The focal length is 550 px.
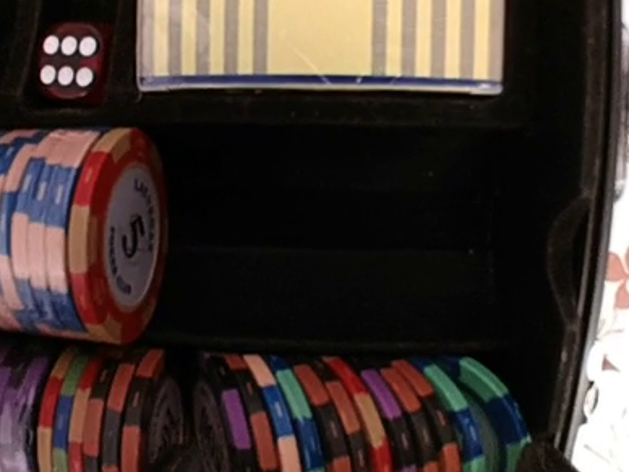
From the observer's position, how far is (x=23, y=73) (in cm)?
9.6

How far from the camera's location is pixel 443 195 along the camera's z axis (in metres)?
0.11

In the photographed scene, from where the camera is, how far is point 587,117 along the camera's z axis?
0.254 feet

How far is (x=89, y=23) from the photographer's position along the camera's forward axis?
9.5 centimetres

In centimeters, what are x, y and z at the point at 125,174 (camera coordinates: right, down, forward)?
(-3.3, -1.0, 9.2)

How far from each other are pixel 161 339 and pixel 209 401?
17 millimetres

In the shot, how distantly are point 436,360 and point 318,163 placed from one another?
4.6cm

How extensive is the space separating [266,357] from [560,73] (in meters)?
0.07

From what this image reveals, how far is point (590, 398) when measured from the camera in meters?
0.13

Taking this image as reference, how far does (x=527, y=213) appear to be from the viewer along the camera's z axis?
96 millimetres

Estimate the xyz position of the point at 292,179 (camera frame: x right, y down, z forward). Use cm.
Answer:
(-0.5, -1.2, 11.3)

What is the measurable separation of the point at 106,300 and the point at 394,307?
0.178ft

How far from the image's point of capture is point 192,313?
10.9 cm

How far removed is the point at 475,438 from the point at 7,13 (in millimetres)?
124

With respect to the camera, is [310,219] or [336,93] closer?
[336,93]

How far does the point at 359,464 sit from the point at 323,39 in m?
0.07

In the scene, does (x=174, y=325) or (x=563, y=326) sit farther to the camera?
(x=174, y=325)

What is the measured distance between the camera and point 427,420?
0.09 metres

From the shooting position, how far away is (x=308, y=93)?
0.304 ft

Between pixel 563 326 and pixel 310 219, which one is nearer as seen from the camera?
pixel 563 326

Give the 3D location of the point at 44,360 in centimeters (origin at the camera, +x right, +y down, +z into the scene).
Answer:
(-5.3, 2.5, 9.9)
